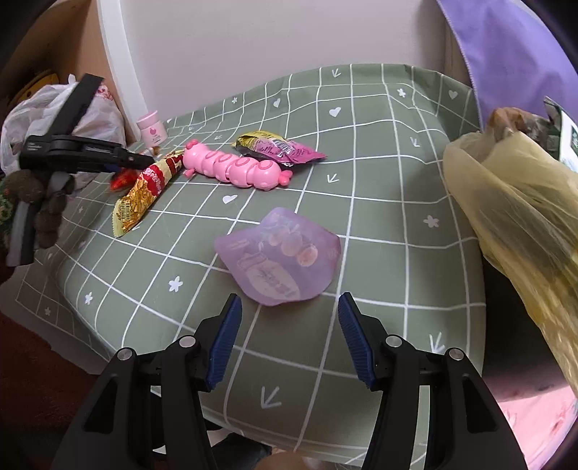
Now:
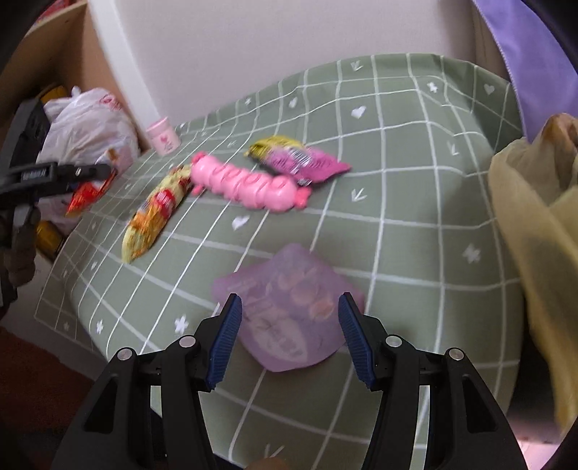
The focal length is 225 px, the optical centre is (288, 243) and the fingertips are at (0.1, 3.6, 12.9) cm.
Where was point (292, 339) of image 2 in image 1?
[286, 284]
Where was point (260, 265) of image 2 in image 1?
[251, 228]
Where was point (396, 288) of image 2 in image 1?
[366, 246]
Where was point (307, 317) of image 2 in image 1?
[296, 264]
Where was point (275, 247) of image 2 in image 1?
[262, 215]
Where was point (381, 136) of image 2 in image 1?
[353, 131]
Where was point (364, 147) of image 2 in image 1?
[338, 141]
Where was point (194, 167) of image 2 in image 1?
[187, 153]
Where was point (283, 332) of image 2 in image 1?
[277, 278]
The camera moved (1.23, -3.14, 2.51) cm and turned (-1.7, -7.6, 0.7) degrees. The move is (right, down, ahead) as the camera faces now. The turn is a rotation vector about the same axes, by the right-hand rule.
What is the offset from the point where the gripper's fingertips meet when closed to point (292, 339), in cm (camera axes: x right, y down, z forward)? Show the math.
Same point in image 1: (286, 284)
Lens distortion: too large to triangulate
Estimated depth ≈ 12.1 cm
Right of the camera ≈ 0.2 cm
Down from the camera ≈ 5.5 cm
From the fingertips = (right, down, depth) − fingertips = (0.2, 5.5, 12.1) − (0.1, 3.6, 12.9) = (0.1, 1.9, -0.8) cm
Would closing now pinch that exact spot? maybe
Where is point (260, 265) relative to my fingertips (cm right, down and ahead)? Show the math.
Same point in image 1: (251, 228)
Lens distortion: small
Without the rotation = (251, 228) rotated by (1.7, 7.6, -0.7) degrees = (281, 222)
Parallax in y = 222 − 265 = -43 px
Pixels from centre = 222 − 243 = -21 px
Depth = (focal length × move down − pixels from centre × move ahead) / parallax = (225 × (-3.14) − (-21) × 2.51) / (-43) = (-706.5 − (-52.71)) / (-43) = -653.79 / (-43) = 15.2 cm
Right of the camera = (x − centre x) × depth / focal length = (260 − 288) × 15.2 / 225 = -1.9 cm
Down from the camera = (y − centre y) × depth / focal length = (265 − 243) × 15.2 / 225 = 1.5 cm
From the fingertips = (right, down, depth) − fingertips = (-1.9, 1.5, 15.2) − (0.1, 3.6, 12.9) = (-2.0, -2.1, 2.3) cm
Would closing now pinch that exact spot? no
